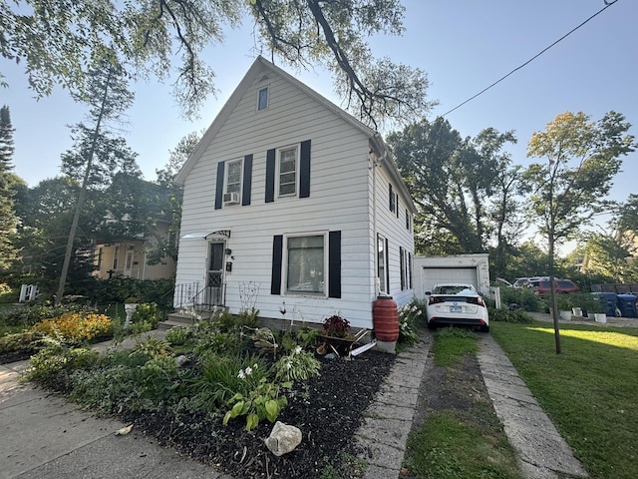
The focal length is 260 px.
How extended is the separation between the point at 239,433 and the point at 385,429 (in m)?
1.56

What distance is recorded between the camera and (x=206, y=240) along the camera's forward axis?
862 cm

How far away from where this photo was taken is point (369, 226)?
621 cm

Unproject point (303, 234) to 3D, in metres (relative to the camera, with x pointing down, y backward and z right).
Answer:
(-0.14, -6.95, -0.41)

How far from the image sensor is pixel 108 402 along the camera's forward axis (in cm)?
338

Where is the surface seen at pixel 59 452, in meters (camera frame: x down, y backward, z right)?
(2.06, -2.55, -2.51)

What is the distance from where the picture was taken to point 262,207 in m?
7.71

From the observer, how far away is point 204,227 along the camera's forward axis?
8797 millimetres

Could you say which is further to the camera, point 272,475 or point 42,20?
point 42,20

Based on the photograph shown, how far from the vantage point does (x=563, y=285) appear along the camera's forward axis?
1853cm

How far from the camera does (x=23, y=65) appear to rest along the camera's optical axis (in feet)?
18.9

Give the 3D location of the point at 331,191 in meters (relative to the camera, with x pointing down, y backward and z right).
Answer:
(-1.24, -6.75, 0.32)

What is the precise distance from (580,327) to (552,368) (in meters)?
6.23

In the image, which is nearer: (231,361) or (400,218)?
(231,361)

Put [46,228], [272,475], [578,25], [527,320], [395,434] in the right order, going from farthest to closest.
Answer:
1. [46,228]
2. [527,320]
3. [578,25]
4. [395,434]
5. [272,475]

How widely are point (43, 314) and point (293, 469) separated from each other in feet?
31.7

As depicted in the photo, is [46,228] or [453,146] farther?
[453,146]

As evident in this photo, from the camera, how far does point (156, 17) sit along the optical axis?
7594 mm

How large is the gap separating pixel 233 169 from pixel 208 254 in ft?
9.58

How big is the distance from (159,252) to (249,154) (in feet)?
37.1

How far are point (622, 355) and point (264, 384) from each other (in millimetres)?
7204

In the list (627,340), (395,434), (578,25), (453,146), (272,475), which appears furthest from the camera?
(453,146)

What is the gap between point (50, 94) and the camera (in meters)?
6.24
